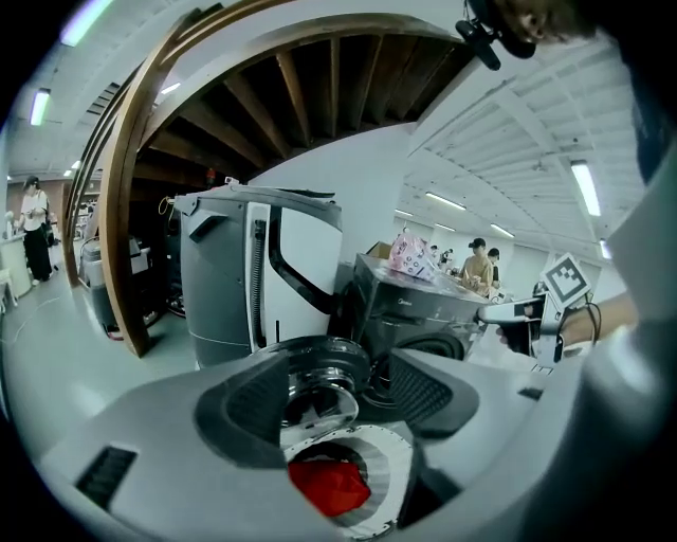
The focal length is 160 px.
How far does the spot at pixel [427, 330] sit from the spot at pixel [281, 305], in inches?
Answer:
around 21.5 inches
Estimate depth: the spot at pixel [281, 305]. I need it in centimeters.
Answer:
around 58.0 centimeters
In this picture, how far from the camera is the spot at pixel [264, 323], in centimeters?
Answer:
around 57.9 centimeters
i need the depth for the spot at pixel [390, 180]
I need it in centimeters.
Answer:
around 170.2 centimeters
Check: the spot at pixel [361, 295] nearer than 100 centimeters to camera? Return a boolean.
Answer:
true
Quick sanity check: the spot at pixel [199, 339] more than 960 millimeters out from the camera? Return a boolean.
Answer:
false
